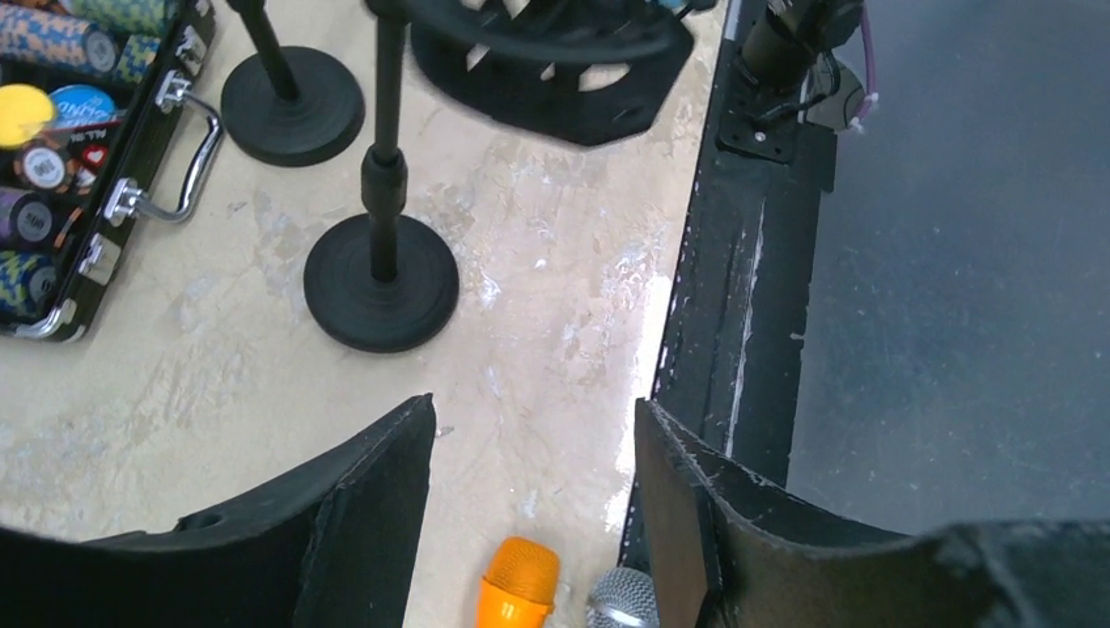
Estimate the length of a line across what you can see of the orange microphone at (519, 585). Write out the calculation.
Real size ≈ 4.4 cm
Edges: (482, 579), (553, 591)
Size in the image = √((553 − 482)² + (591 − 579)²) = 72 px
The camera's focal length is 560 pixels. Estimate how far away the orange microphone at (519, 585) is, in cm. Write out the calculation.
Depth = focal length × real size / size in the image = 560 × 4.4 / 72 = 34.2 cm
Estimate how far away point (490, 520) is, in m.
0.39
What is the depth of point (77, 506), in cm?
35.5
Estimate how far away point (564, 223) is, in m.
0.47
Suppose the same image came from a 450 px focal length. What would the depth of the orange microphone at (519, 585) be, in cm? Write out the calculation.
Depth = focal length × real size / size in the image = 450 × 4.4 / 72 = 27.5 cm
